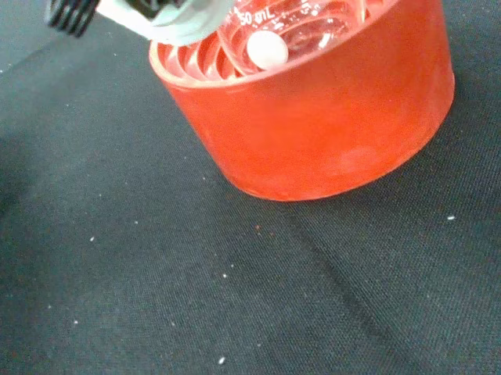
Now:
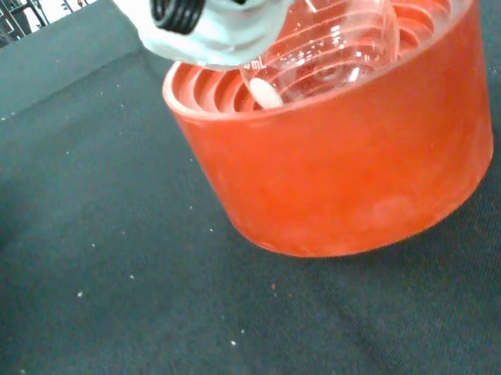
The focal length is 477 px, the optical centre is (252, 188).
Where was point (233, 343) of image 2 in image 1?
[224, 275]
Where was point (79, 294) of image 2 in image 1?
[91, 239]
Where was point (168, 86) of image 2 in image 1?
[154, 51]
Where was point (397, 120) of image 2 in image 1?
[356, 81]
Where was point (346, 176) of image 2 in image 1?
[315, 132]
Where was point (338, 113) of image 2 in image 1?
[303, 78]
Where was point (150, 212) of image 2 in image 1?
[149, 162]
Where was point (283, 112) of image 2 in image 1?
[259, 79]
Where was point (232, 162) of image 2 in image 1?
[216, 122]
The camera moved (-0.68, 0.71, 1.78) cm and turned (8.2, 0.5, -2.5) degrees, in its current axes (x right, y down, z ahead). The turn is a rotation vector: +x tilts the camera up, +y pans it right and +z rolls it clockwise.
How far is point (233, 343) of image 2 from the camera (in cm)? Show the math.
In image 1: (224, 275)
Lens distortion: small
With the camera's turn undone = (224, 275) rotated by (-8.2, -0.5, 2.5) degrees = (213, 347)
Disparity in x = 213 - 233 = -20 px
Pixels from centre = 213 - 252 = -39 px
Depth = (focal length × move right - pixels from centre × move ahead) / disparity = (477 × (-0.68) - (-39) × 1.78) / (-20) = (-324.36 - (-69.42)) / (-20) = -254.94 / (-20) = 12.7 cm
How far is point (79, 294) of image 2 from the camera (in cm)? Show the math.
In image 1: (91, 239)
Lens distortion: small
With the camera's turn undone = (91, 239) rotated by (-8.2, -0.5, 2.5) degrees = (79, 302)
Disparity in y = 302 - 294 = 8 px, too small to triangulate
Depth by eye ≈ 16.6 cm
